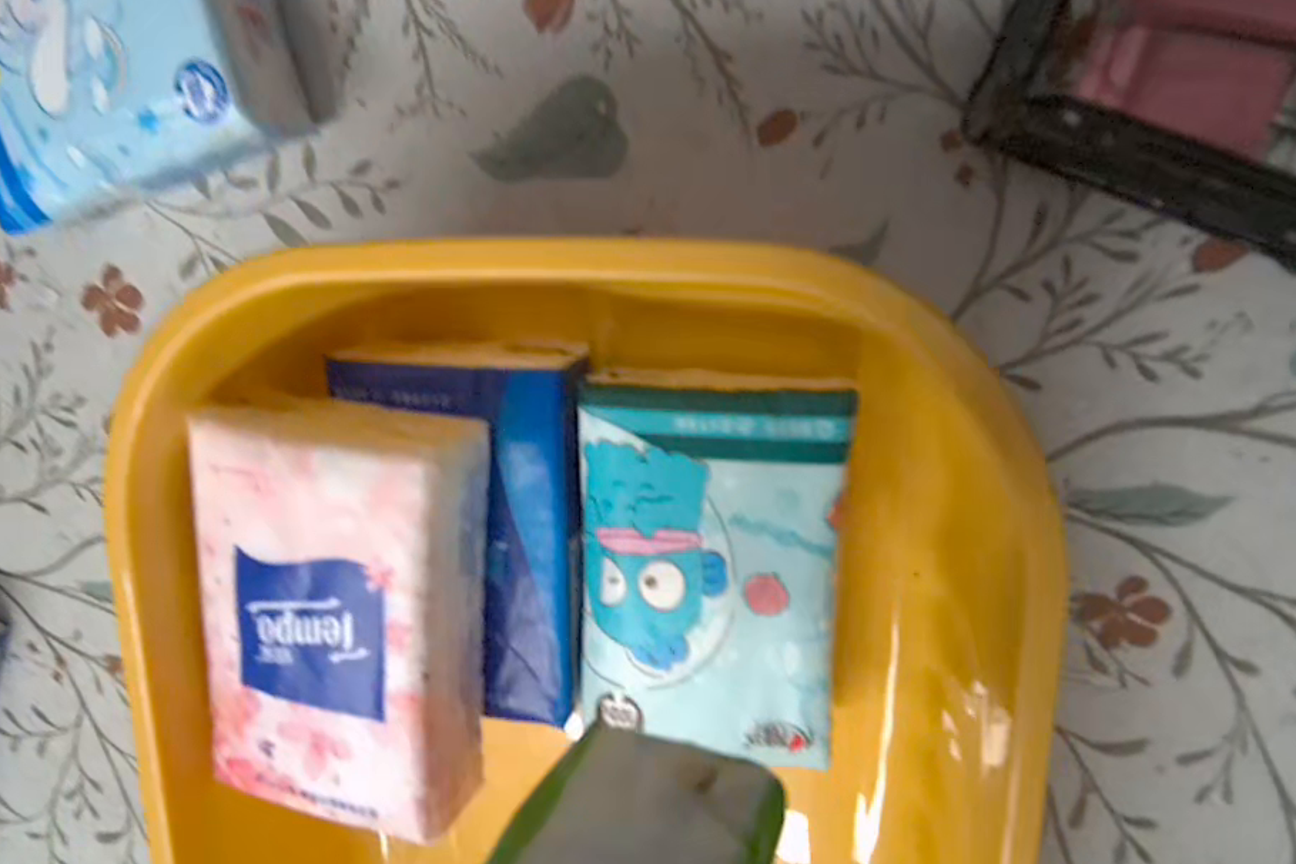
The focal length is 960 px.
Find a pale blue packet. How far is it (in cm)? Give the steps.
Pixel: (705, 464)
Edges: (586, 559), (835, 578)
Span in the image = sqrt((835 - 586)**2 + (578 - 559)**2) = 250 px
Physical span ~ 4.9 cm
Depth = focal length * physical span / span in the image = 960 * 4.9 / 250 = 18.8 cm
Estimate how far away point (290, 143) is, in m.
0.21
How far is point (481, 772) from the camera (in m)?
0.20
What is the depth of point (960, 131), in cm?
18.8
